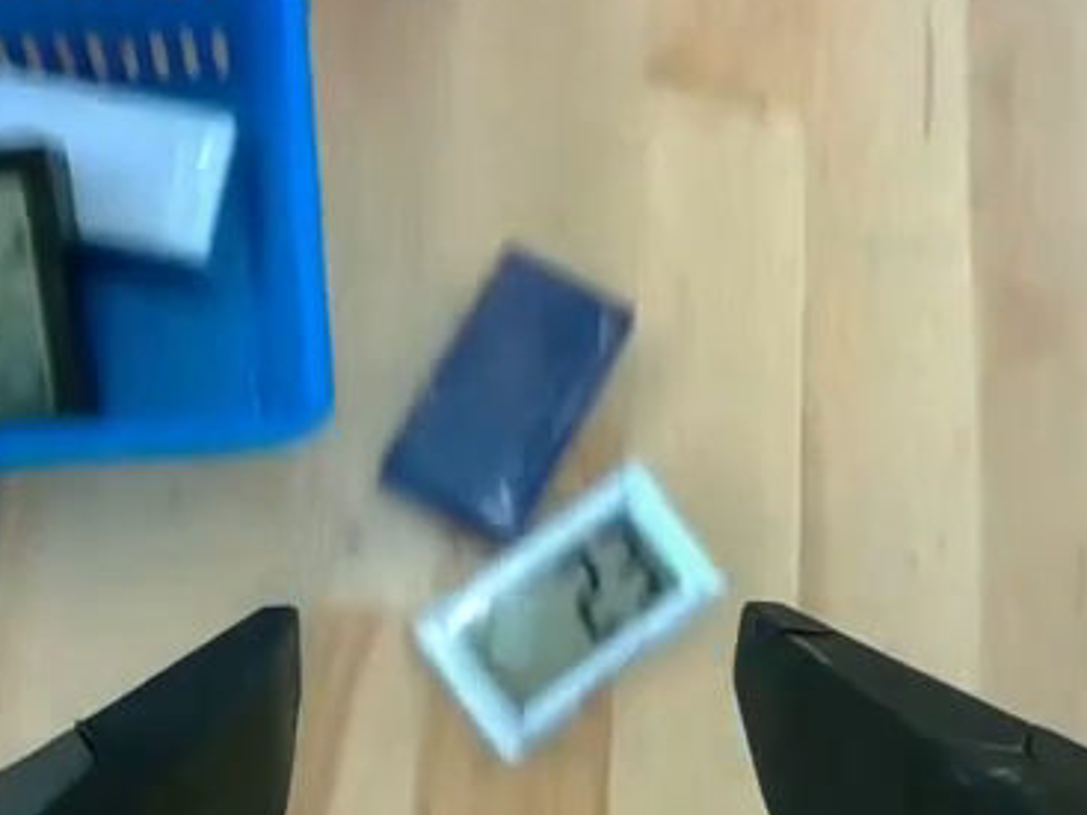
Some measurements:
spatial distance the dark blue block at (525,366) to the white block at (149,143) ... 9.8 centimetres
max dimension of the dark blue block at (525,366) ... 6.2 centimetres
width of the dark blue block at (525,366) in scene ... 3.4 centimetres
